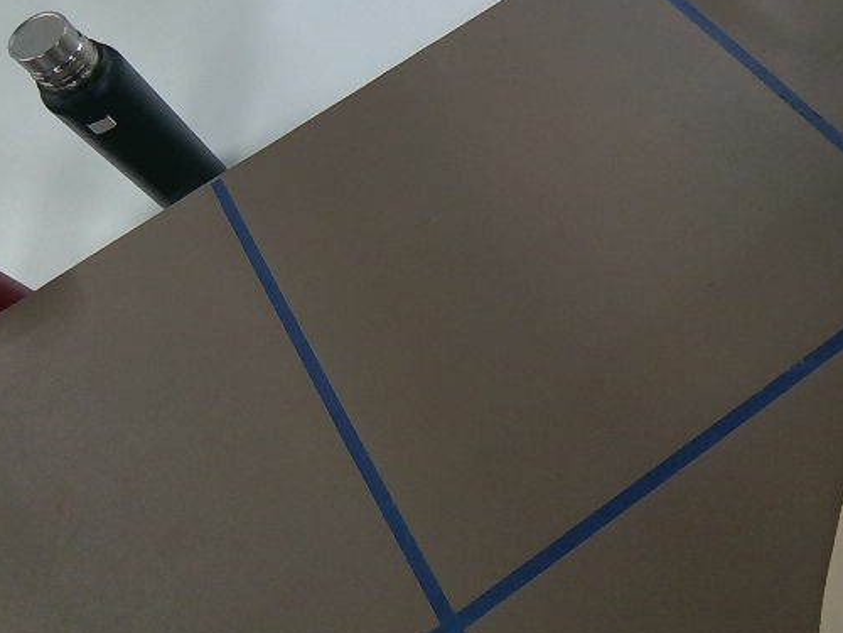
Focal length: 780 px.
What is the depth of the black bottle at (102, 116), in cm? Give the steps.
Physical size ≈ 6.5 cm
Edge pixels: (82, 137), (141, 78)
Size in the image = √((141 - 82)² + (137 - 78)²) = 83 px
Depth = focal length · physical size / size in the image = 780 · 6.5 / 83 = 61.1 cm
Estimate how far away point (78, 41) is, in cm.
59.3
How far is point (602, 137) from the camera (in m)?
0.60
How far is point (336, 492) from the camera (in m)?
0.51
